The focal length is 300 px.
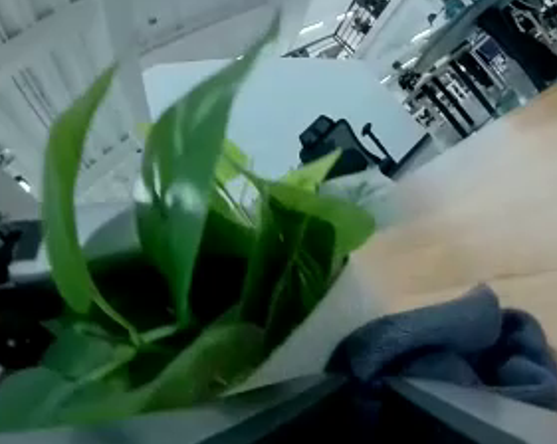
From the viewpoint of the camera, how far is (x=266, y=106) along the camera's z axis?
13.526ft

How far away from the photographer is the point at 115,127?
10.366ft

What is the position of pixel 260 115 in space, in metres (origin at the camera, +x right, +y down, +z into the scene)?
(-0.278, -1.413, 4.024)

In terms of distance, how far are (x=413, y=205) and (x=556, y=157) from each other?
1.011ft

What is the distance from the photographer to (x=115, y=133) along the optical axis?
3.231m

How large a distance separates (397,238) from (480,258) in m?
0.232

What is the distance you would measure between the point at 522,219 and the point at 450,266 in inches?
3.16

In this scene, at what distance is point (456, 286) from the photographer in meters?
0.212

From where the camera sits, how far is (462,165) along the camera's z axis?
45.1cm

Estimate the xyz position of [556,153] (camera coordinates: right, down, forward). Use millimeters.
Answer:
(277, -75, 215)

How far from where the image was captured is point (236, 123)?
12.671ft

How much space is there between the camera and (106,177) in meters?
3.347

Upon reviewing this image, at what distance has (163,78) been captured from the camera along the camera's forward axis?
3.798 metres

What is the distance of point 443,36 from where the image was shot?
2.681 feet

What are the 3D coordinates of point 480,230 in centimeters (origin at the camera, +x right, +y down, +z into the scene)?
(19.5, 0.9, 24.6)

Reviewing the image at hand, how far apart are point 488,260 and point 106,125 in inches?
140.51
